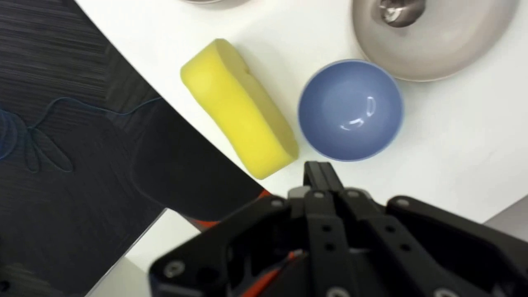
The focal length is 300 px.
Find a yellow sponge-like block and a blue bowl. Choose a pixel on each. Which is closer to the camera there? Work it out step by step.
Yellow sponge-like block: pixel (228, 92), depth ≈ 43.3 cm
Blue bowl: pixel (351, 104), depth ≈ 50.1 cm
Comparison: 43.3 < 50.1
Closer to the camera: yellow sponge-like block
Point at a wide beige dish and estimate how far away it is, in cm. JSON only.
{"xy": [424, 50], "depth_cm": 47.9}
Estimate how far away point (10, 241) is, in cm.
181.4
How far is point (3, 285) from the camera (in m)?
1.898
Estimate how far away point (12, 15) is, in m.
1.339
